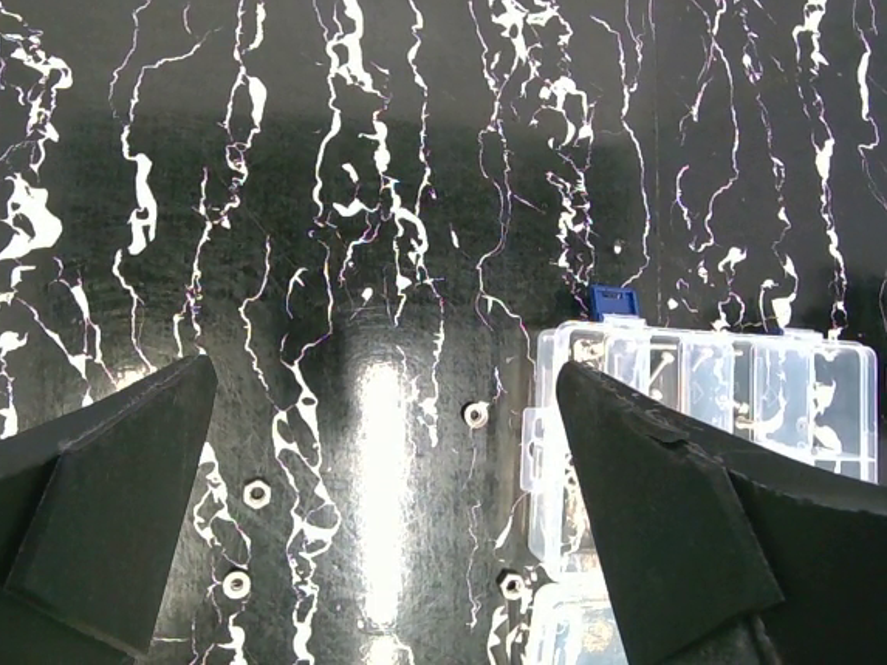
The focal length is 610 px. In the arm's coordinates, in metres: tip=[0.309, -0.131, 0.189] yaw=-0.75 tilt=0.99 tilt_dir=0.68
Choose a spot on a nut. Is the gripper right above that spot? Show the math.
Nut: pixel (259, 491)
Spot straight below the gripper: (320, 369)
Offset right in the picture ≈ -0.030 m
Offset up in the picture ≈ -0.063 m
Picture right, in the arm's axes = (cos(yaw), sin(yaw)) = (cos(-0.75), sin(-0.75)) = (0.732, -0.682)
Picture up, in the arm's axes = (-sin(yaw), cos(yaw)) = (0.682, 0.732)
Move = offset right * picture right + offset up * picture up = -0.030 * (0.732, -0.682) + (-0.063) * (0.682, 0.732) = (-0.065, -0.026) m
Target = tip + move = (0.309, -0.131) + (-0.065, -0.026) = (0.244, -0.157) m
Length of the move = sqrt((-0.065)^2 + (-0.026)^2) = 0.070 m
Lined up (within 0.02 m)? 0.070 >= 0.02, so no
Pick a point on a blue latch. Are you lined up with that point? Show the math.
Blue latch: pixel (610, 300)
Spot straight below the gripper: (320, 369)
Offset right in the picture ≈ 0.161 m
Offset up in the picture ≈ 0.040 m
Picture right, in the arm's axes = (cos(yaw), sin(yaw)) = (cos(-0.75), sin(-0.75)) = (0.732, -0.682)
Picture up, in the arm's axes = (-sin(yaw), cos(yaw)) = (0.682, 0.732)
Move = offset right * picture right + offset up * picture up = 0.161 * (0.732, -0.682) + 0.040 * (0.682, 0.732) = (0.145, -0.081) m
Target = tip + move = (0.309, -0.131) + (0.145, -0.081) = (0.454, -0.212) m
Length of the move = sqrt(0.145^2 + (-0.081)^2) = 0.166 m
Lined up (within 0.02 m)? 0.166 >= 0.02, so no
